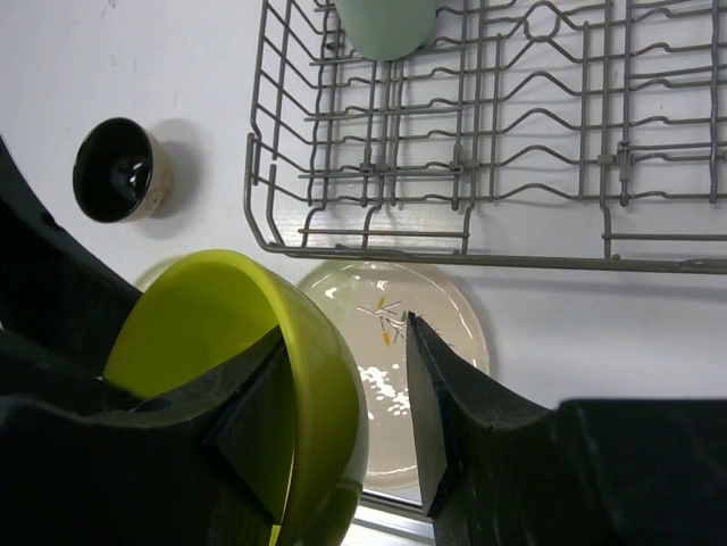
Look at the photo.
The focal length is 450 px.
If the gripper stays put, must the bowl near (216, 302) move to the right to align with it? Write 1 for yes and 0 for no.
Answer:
1
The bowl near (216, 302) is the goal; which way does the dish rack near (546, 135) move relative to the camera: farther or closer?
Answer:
closer
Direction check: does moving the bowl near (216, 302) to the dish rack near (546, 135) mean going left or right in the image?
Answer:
right
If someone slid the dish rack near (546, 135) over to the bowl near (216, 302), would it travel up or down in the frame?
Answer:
down
